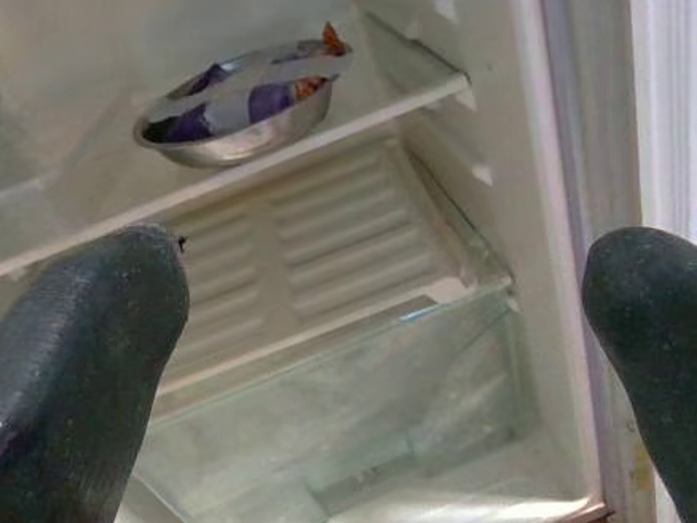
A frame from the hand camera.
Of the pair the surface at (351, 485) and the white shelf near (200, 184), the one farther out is the surface at (351, 485).
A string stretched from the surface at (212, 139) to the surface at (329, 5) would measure twenty-eight centimetres.
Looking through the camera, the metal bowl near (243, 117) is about forty-two centimetres away.
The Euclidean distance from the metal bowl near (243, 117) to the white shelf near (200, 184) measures five centimetres.
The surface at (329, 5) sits sixty-three centimetres from the camera.
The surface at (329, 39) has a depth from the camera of forty-seven centimetres.
